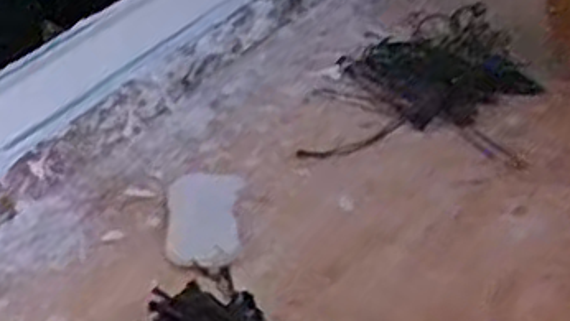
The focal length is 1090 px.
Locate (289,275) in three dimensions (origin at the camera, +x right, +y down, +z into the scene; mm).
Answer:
(3, 76, 715)

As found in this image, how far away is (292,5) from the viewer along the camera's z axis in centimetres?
105.8

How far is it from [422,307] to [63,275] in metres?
0.24

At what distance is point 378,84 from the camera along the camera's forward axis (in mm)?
957

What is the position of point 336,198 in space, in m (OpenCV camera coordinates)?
(0.037, 0.027, 0.786)

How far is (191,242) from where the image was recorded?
75.4 cm

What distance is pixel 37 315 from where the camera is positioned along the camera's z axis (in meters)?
0.70

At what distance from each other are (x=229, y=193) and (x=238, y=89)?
188mm

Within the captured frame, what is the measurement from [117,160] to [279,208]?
0.16 meters

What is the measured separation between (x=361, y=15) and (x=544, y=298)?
48.5 centimetres

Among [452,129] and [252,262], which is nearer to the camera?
[252,262]

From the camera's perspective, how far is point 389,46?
100.1cm

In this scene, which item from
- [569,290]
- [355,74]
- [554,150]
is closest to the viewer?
[569,290]

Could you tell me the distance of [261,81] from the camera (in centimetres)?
98.7

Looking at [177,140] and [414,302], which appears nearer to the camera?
[414,302]

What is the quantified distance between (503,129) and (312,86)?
0.17 m

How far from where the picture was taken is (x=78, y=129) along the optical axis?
2.772 ft

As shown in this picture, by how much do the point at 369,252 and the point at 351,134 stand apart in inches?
6.56

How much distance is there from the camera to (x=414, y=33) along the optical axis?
1.02 meters

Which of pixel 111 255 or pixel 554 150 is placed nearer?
pixel 111 255

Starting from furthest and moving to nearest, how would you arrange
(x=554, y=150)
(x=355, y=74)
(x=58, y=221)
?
1. (x=355, y=74)
2. (x=554, y=150)
3. (x=58, y=221)

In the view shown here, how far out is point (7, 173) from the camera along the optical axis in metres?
0.78

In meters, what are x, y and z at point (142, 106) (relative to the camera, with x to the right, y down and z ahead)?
(-0.116, -0.044, 0.896)
